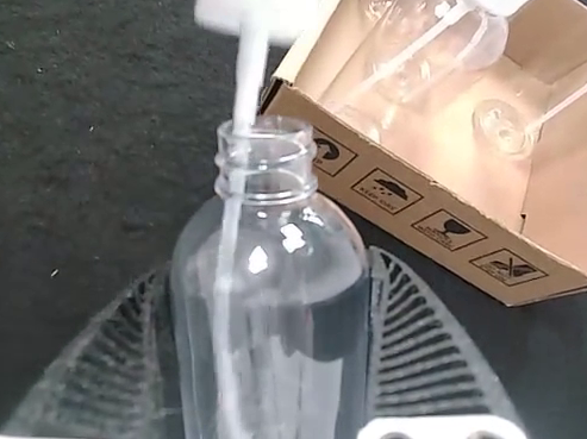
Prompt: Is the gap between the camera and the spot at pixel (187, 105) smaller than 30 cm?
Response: yes

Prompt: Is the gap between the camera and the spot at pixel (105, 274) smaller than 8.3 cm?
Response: no

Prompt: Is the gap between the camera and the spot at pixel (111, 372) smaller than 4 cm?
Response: no

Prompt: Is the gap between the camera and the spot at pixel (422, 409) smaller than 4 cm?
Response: no

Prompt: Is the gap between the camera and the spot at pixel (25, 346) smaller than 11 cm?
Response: no

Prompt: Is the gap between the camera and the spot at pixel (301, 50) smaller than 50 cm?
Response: yes

